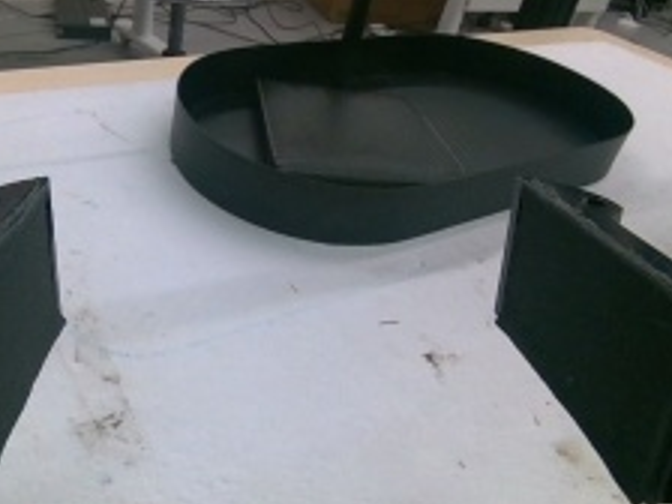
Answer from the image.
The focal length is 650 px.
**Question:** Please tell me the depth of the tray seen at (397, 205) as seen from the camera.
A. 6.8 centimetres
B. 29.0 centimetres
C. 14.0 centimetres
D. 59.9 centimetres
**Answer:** B.

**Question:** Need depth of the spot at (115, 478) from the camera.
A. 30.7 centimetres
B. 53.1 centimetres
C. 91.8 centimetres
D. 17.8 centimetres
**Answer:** D.

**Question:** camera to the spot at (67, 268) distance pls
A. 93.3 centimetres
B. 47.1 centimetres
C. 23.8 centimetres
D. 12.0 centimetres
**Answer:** C.

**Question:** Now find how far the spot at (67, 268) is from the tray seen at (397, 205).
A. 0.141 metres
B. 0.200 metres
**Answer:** A.

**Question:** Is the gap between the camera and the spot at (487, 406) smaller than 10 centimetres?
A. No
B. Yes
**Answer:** A.

